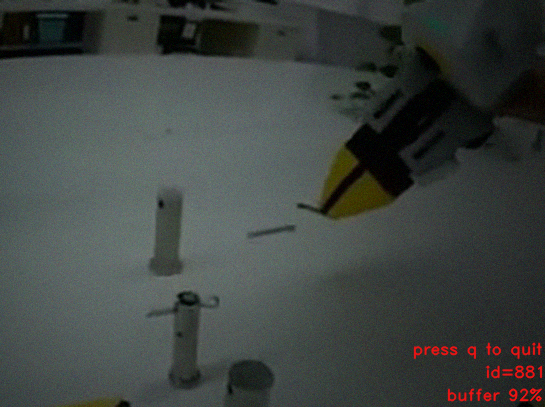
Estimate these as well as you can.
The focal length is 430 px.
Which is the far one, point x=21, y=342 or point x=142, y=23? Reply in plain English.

Point x=142, y=23 is deeper.

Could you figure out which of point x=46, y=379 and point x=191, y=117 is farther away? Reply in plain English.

Point x=191, y=117, it's more distant.

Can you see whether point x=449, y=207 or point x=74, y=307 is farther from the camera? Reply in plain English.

Point x=449, y=207 is the farther one.

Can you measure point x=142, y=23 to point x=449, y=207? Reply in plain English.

Somewhere around 265.4 centimetres.

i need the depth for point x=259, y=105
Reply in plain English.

That's 81.4 centimetres.

